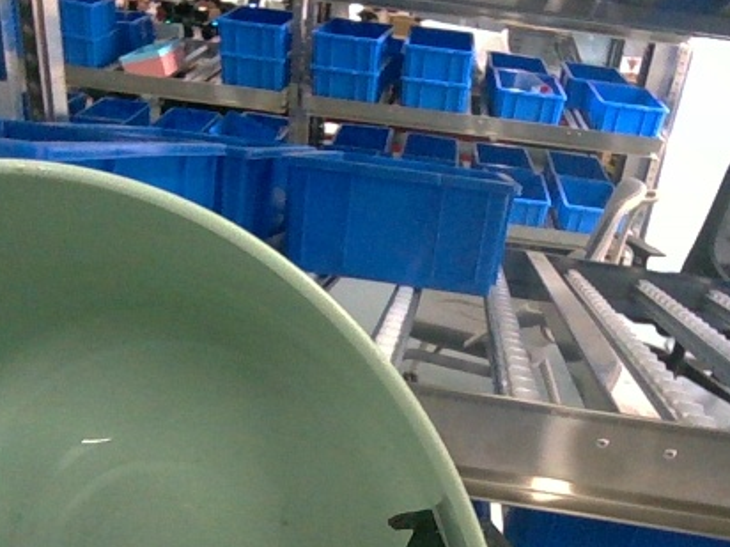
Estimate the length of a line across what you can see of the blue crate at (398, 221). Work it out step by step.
True span ≈ 31.7 cm
Opposite edges: (287, 206), (503, 236)
Apparent span = √((503 − 287)² + (236 − 206)²) = 218 px
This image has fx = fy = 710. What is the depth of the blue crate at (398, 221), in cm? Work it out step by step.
Depth = focal length × true span ÷ apparent span = 710 × 31.7 ÷ 218 = 103.2 cm
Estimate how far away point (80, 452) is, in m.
0.120
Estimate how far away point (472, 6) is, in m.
1.278
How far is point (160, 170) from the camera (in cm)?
81.6
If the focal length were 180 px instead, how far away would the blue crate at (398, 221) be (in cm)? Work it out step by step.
Depth = focal length × true span ÷ apparent span = 180 × 31.7 ÷ 218 = 26.2 cm
